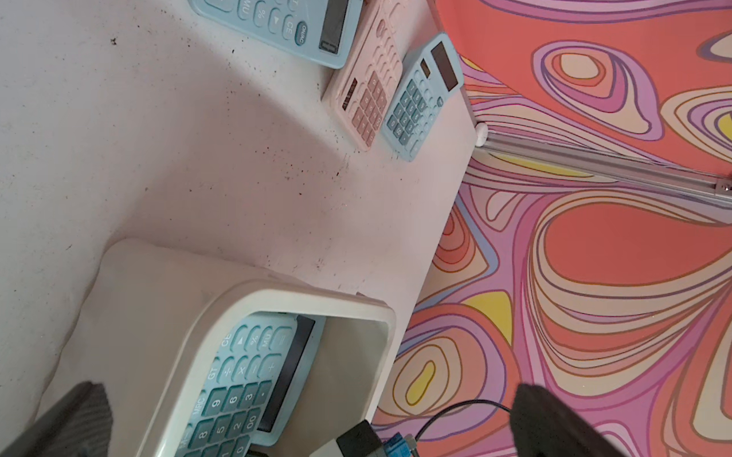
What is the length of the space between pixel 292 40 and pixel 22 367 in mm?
287

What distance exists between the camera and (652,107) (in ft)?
2.036

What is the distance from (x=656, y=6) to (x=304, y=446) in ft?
1.932

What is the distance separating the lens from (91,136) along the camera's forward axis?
0.223m

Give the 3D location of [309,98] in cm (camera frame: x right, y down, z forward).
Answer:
(-5.8, -12.4, 37.6)

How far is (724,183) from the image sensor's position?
70.8 cm

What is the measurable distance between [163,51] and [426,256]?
611mm

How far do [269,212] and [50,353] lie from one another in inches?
7.78

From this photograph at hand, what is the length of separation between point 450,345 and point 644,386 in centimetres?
31.2

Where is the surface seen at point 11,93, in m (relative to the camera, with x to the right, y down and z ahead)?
(-0.190, -0.068, 0.184)

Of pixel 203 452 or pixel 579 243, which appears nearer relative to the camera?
pixel 203 452

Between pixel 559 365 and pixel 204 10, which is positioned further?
pixel 559 365

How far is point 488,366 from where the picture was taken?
799 mm

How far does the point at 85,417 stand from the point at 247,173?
0.909 ft

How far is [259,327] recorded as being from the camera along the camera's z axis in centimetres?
29.6

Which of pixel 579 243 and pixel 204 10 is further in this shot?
pixel 579 243

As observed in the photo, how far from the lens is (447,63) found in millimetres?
532

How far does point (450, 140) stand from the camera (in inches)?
28.25

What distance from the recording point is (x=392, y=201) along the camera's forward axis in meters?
0.595

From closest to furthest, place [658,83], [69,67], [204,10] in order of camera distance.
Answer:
[69,67]
[204,10]
[658,83]

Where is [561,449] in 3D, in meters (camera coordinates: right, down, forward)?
(0.036, 0.038, 0.079)

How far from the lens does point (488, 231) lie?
86.4 cm

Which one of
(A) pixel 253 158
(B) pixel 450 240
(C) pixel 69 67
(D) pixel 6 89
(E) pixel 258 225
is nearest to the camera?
(D) pixel 6 89
